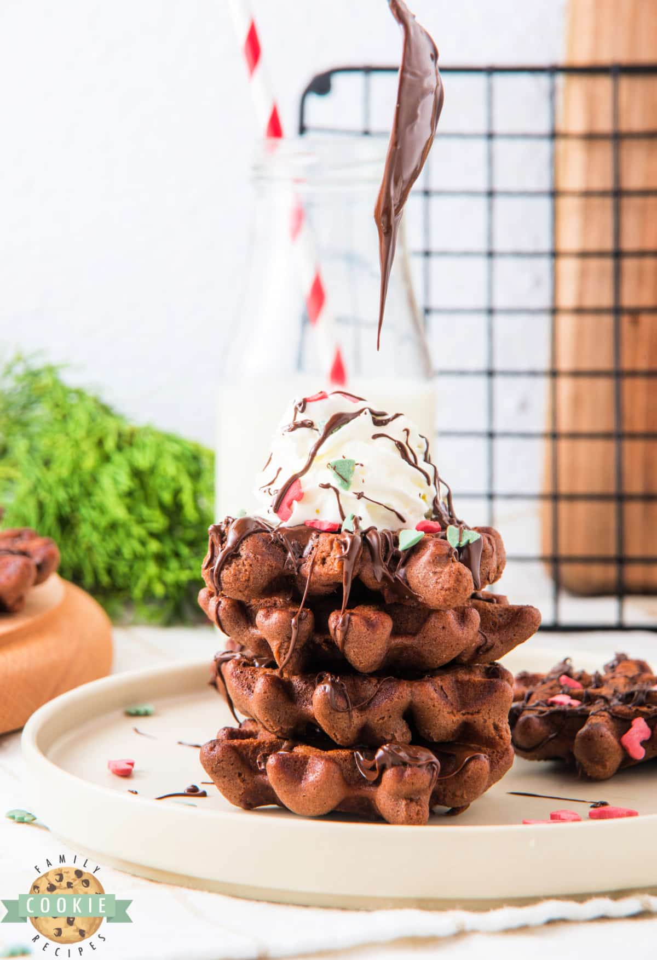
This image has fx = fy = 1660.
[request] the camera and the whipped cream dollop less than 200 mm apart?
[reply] Nope
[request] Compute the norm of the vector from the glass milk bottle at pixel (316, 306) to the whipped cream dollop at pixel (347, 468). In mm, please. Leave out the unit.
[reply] 139
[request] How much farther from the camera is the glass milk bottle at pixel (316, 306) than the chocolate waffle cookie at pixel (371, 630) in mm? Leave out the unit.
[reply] 155
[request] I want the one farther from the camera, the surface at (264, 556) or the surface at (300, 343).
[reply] surface at (300, 343)
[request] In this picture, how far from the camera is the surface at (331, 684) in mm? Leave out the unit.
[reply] 362
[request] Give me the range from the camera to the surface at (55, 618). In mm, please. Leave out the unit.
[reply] 503
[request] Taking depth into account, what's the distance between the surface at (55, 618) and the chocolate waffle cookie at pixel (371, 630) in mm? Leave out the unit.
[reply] 173
